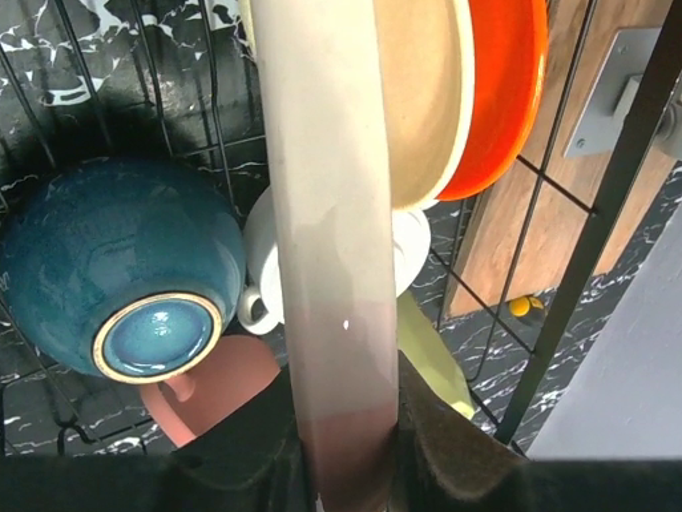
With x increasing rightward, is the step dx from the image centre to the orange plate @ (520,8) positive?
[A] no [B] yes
B
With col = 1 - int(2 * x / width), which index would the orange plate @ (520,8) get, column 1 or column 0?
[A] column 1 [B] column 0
B
